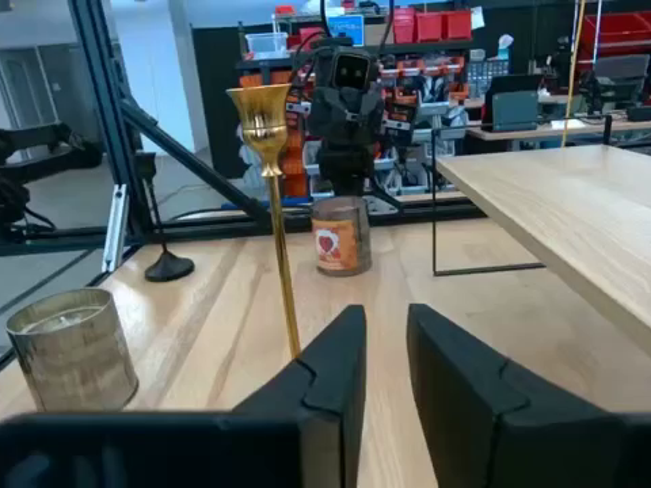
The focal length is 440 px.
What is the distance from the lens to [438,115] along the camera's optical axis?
2.198m

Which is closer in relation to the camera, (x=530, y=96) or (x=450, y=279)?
(x=450, y=279)

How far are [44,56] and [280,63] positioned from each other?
9.464 ft

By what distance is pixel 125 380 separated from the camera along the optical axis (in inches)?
14.85

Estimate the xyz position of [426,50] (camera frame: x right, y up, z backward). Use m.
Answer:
(0.506, 0.966, -2.173)

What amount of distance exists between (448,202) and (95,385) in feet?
2.065

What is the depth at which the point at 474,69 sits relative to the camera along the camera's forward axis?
7.875ft

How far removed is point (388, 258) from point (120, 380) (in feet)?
1.229

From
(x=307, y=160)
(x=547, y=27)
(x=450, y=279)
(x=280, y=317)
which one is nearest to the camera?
(x=280, y=317)

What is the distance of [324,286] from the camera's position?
1.825ft

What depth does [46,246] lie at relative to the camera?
80.0cm

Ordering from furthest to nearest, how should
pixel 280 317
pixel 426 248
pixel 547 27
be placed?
pixel 547 27 > pixel 426 248 > pixel 280 317

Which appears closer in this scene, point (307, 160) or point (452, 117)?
point (452, 117)

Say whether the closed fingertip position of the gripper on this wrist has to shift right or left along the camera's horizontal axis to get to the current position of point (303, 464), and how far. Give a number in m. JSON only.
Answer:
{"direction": "left", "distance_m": 0.017}

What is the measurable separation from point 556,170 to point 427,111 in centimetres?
192.3

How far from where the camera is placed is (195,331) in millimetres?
482

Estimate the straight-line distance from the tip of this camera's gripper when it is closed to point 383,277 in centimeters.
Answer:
46.2

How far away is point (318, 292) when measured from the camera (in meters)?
0.542

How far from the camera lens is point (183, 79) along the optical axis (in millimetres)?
4294

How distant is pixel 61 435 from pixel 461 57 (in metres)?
2.513

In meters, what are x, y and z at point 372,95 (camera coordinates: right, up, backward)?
(0.059, 0.185, -0.546)

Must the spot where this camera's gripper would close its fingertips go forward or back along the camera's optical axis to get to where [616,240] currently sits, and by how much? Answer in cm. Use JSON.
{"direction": "forward", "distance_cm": 12.6}

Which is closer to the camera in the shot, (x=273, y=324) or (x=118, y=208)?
(x=273, y=324)

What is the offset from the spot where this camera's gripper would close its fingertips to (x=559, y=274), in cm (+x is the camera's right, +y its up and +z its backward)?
(10.8, 0.3, -11.6)

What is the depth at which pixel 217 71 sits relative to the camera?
3784 mm

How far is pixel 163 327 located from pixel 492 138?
202.6 centimetres

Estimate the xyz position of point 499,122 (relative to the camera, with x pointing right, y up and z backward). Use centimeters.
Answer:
(88.0, 61.2, -217.7)
